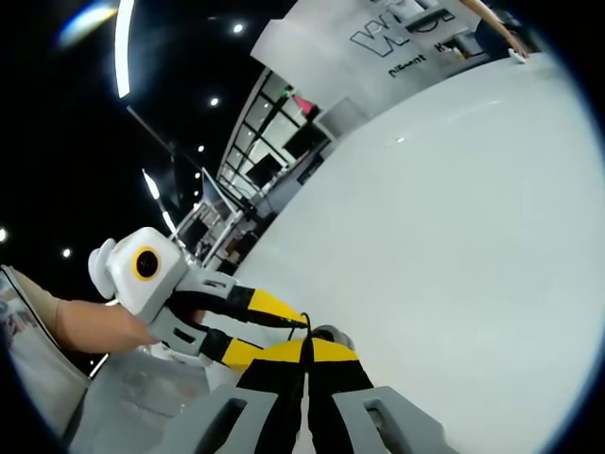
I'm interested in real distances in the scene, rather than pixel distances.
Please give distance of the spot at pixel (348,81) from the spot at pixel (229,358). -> Approximately 2.49 metres
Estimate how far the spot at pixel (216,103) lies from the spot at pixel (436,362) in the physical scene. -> Approximately 3.80 metres
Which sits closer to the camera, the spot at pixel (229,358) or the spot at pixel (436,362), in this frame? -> The spot at pixel (436,362)
